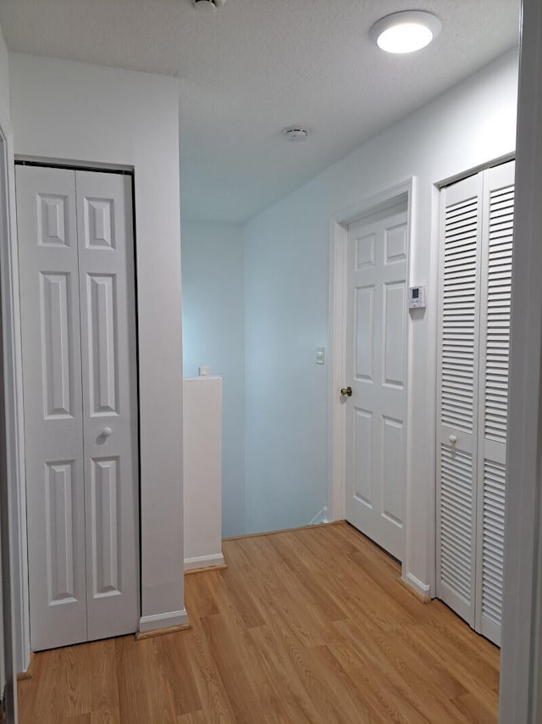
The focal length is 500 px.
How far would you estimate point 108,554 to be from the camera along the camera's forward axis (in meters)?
2.20

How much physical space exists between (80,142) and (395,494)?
7.78 ft

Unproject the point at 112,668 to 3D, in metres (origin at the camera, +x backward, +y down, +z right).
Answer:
(-2.02, 1.22, -0.63)

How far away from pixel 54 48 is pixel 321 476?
115 inches

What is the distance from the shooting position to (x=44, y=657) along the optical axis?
6.84 feet

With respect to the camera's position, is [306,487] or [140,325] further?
[306,487]

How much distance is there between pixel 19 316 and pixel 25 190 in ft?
1.66

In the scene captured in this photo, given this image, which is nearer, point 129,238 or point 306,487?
point 129,238

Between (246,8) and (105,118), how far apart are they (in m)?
0.73

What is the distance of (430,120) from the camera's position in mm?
2439

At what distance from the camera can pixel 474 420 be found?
2248mm

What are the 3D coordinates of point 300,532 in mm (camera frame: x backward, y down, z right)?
(-3301, 1115, 191)

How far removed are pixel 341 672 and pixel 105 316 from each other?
5.67ft

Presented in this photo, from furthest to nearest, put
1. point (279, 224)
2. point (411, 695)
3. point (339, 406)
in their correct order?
point (279, 224) → point (339, 406) → point (411, 695)

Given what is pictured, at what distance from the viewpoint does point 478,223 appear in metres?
2.20

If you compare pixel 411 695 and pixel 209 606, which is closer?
pixel 411 695

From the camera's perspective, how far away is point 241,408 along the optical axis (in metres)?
5.39

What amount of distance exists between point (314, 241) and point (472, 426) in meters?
1.92

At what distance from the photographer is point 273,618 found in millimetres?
2363

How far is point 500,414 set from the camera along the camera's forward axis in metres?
2.10

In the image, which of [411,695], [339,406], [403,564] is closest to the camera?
[411,695]

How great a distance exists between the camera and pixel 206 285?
5.20m

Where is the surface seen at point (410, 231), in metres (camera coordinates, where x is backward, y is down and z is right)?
(-2.60, -0.67, 0.72)
